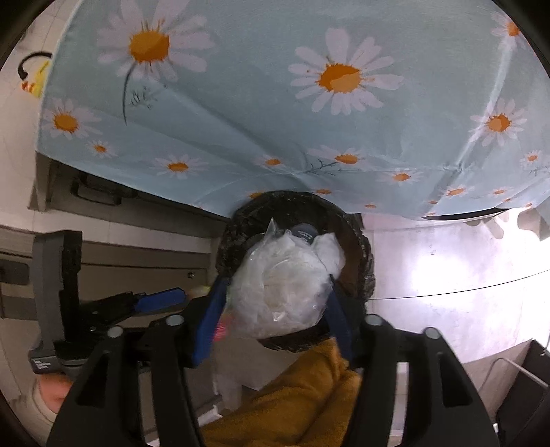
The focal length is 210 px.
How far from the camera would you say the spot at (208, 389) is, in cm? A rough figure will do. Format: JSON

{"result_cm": 91}

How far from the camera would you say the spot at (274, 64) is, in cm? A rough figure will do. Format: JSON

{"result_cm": 8}

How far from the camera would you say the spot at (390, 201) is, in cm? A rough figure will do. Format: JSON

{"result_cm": 28}

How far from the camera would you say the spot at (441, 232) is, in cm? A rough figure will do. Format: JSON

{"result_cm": 62}

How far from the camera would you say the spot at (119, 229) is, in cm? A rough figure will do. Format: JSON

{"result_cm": 61}

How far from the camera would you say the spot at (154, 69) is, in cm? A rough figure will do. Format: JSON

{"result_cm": 7}

